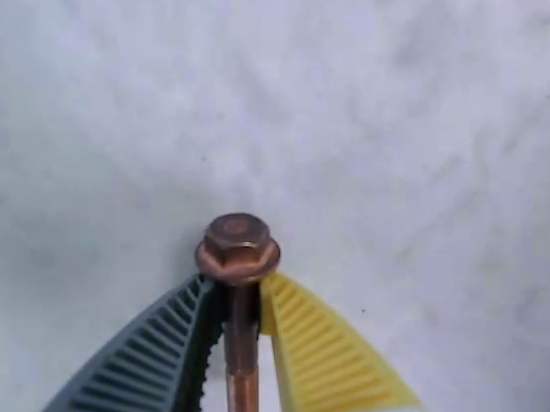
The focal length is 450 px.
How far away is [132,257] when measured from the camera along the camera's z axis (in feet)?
0.471

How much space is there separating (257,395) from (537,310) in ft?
0.314

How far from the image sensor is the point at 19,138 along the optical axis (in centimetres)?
13.0

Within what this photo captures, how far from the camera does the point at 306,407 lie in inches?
3.30

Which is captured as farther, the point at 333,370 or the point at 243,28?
the point at 243,28

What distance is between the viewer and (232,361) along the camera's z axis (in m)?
0.129

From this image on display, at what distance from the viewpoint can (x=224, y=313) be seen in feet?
0.392

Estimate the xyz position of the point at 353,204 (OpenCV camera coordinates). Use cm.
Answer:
(2.4, -0.1, 13.7)

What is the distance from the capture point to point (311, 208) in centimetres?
13.7

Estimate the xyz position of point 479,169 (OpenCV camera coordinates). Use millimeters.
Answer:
(60, -11, 133)

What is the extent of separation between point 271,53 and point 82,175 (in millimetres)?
67

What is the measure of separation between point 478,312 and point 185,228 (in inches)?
3.93

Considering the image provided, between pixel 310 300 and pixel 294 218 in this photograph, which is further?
pixel 294 218

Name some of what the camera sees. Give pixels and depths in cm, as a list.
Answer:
- bolt (237, 318): 12.1 cm

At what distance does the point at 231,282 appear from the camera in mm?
112

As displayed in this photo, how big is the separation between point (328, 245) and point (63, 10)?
100 mm

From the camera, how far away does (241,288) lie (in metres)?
0.116

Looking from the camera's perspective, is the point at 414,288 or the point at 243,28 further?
the point at 414,288
